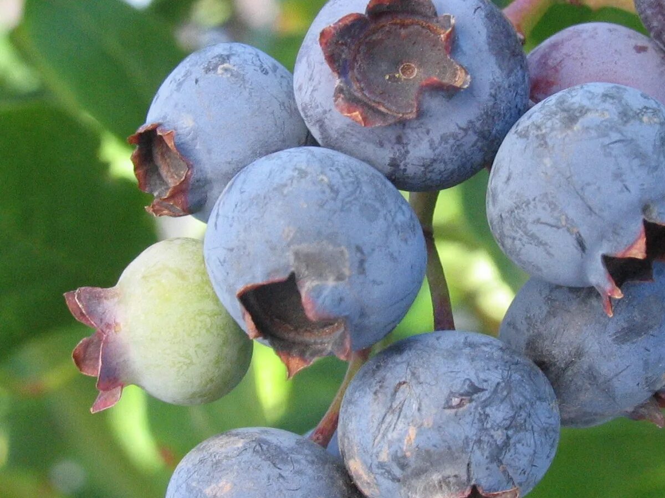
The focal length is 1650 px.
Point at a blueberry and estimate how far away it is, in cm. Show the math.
Pixel: (412, 76)
Edge pixels: (302, 45), (523, 110)
Apparent span = √((523 − 302)² + (110 − 45)²) = 230 px
Physical span ≈ 1.5 cm
Depth = focal length × physical span / apparent span = 1650 × 1.5 / 230 = 10.8 cm
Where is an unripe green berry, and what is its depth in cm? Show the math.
Pixel: (159, 331)
Edge pixels: (65, 297), (249, 361)
Apparent span = √((249 − 65)² + (361 − 297)²) = 195 px
Physical span ≈ 1.4 cm
Depth = focal length × physical span / apparent span = 1650 × 1.4 / 195 = 11.8 cm
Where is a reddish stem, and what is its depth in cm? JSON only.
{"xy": [339, 397], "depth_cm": 11.8}
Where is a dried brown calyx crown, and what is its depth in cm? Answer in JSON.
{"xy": [391, 57], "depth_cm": 11.1}
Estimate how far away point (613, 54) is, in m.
0.118
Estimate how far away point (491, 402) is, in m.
0.105
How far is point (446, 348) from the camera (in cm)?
10.7
